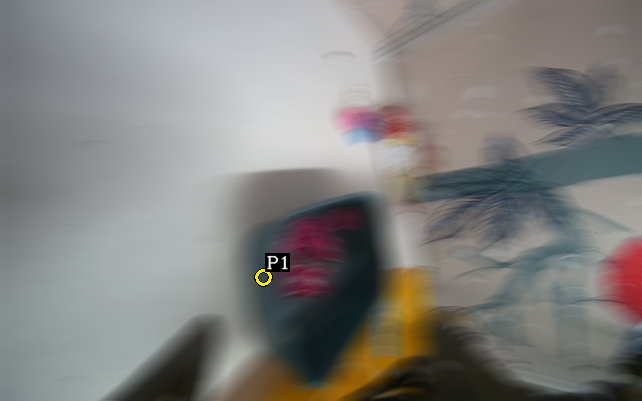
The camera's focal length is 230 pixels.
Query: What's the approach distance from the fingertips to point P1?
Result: 0.09 m
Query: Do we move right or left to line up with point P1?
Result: Left
